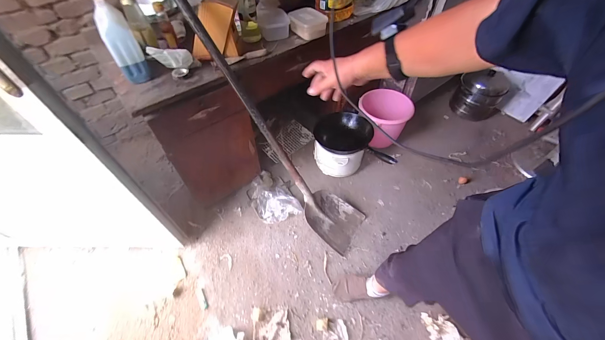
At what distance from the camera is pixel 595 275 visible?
21.6 centimetres

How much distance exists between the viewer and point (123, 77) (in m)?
0.84

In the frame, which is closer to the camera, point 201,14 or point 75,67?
point 201,14

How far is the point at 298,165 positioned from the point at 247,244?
490 mm

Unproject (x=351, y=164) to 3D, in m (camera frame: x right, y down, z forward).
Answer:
(0.236, -0.026, 1.250)

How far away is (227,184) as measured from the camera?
50.40 inches

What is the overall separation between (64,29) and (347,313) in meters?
1.62

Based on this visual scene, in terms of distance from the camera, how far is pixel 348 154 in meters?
1.20

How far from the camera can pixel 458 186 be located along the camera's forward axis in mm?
1340

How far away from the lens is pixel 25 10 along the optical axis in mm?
967

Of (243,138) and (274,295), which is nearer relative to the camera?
(274,295)

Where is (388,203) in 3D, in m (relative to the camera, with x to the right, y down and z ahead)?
(0.436, 0.170, 1.301)

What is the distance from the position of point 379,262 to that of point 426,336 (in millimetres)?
300

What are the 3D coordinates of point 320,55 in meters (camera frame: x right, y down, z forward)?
(0.079, -0.499, 1.118)

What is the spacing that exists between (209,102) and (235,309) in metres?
0.79

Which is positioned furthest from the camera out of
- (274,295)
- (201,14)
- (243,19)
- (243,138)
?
(243,138)

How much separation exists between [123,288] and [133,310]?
9.5 centimetres

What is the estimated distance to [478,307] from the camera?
1.627ft

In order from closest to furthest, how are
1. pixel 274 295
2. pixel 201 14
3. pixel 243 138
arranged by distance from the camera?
pixel 201 14
pixel 274 295
pixel 243 138

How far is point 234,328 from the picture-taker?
0.97 metres

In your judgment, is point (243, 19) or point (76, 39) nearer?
point (243, 19)

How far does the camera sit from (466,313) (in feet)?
1.74

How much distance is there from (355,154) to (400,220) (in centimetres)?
39.2
